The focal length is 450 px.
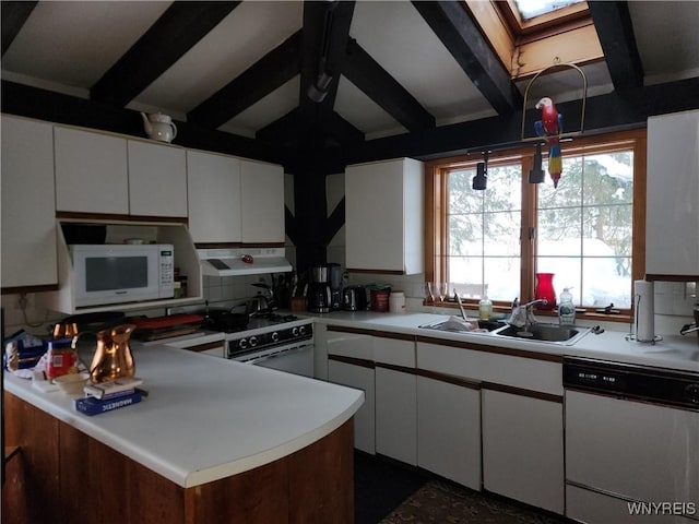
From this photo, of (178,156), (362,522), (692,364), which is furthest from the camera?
(178,156)

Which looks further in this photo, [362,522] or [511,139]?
[511,139]

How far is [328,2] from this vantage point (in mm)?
2010

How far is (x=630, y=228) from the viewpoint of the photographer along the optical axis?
2.62 metres

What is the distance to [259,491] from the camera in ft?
4.00

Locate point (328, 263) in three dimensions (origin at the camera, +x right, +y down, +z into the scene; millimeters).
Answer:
(-177, 14, 3701)

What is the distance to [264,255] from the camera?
334cm

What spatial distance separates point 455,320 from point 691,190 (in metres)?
1.38

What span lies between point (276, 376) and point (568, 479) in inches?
60.7

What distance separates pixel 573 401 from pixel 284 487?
1.55 meters

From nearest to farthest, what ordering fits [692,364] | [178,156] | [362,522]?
1. [692,364]
2. [362,522]
3. [178,156]

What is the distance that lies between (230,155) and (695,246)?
277 cm

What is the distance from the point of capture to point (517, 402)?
2.34 metres

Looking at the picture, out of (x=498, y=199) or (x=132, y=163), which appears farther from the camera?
(x=498, y=199)

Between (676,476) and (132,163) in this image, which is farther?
(132,163)

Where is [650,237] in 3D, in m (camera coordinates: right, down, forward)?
(1.48, -0.12, 2.19)

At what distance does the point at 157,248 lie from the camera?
2.60m

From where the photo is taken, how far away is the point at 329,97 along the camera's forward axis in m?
2.95

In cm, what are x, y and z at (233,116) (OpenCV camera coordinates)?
(-78, -98, 300)

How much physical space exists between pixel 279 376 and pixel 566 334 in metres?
1.75

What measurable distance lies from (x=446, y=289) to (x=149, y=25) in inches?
97.8

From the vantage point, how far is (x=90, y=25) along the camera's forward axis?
2170 millimetres

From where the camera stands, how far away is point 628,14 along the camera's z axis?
2033 mm
